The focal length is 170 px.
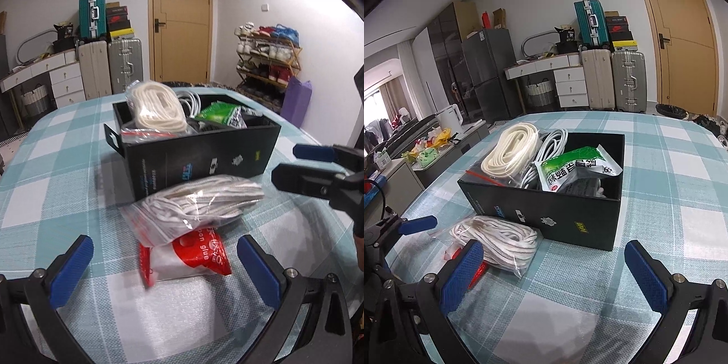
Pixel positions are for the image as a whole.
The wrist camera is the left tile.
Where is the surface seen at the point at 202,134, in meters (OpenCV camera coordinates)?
(0.017, -0.038, 0.135)

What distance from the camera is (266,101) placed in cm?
134.8

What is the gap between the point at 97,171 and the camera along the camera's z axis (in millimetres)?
204

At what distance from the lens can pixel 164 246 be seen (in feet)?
0.382

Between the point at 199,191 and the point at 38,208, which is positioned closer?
the point at 199,191

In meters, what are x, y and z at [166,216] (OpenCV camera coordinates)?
(-0.010, 0.023, 0.111)

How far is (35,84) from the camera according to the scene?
48.65 inches

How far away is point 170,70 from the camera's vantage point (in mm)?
2051

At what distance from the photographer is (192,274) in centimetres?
11.8

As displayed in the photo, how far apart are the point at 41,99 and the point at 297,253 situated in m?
2.148

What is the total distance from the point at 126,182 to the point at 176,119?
0.093 m

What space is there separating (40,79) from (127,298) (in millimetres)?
2332

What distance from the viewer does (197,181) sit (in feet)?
0.514

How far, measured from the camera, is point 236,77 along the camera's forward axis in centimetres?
188.5

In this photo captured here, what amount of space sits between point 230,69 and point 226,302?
252.8cm

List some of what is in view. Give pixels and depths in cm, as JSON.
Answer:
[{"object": "checked tablecloth", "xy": [54, 173], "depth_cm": 19.6}, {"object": "black box", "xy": [203, 159], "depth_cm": 15.5}]

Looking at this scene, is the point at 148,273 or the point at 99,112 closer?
the point at 148,273

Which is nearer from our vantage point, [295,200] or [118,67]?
[295,200]
